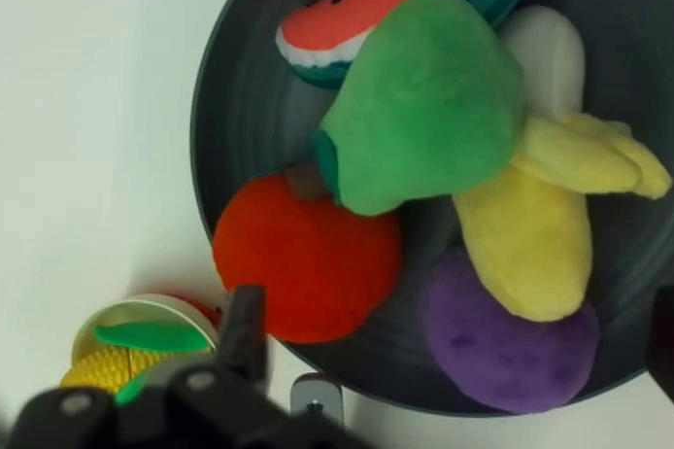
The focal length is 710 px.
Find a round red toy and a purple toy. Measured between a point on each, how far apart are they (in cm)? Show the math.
Round red toy: pixel (295, 246), depth ≈ 28.8 cm
Purple toy: pixel (515, 362), depth ≈ 29.7 cm
Gap across the image ≈ 10.3 cm
Depth gap = 29.7 − 28.8 = 0.9 cm
Distance = √(gap across the image² + depth gap²) = √(10.3² + 0.9²) = 10.3 cm
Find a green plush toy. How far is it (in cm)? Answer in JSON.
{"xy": [416, 136], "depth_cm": 22.3}
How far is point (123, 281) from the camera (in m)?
0.393
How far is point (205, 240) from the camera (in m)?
0.378
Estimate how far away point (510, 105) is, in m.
0.229
